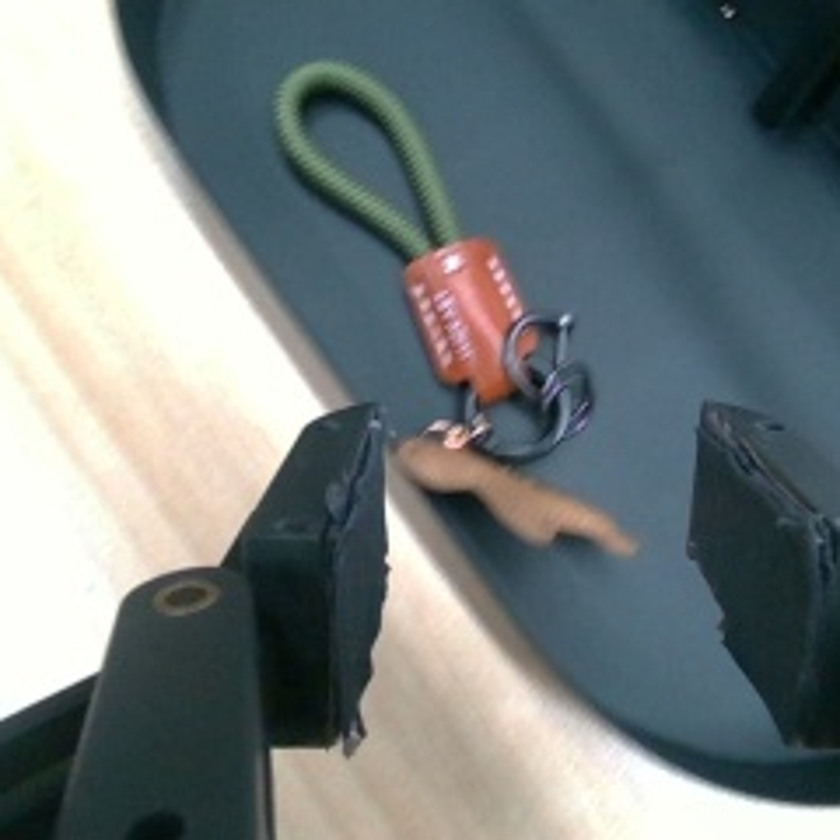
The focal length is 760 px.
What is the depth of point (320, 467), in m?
0.08
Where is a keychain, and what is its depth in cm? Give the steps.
Location: (484, 334)
Edges: (368, 76), (544, 544)
Span in pixels = sqrt((544 - 368)**2 + (544 - 76)**2) = 500 px
True span ~ 13.5 cm
Depth = focal length * true span / span in pixels = 760 * 13.5 / 500 = 20.5 cm
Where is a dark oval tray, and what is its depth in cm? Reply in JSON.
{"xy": [799, 271], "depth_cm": 20.6}
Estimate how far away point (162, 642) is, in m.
0.06
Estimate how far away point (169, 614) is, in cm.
6.5
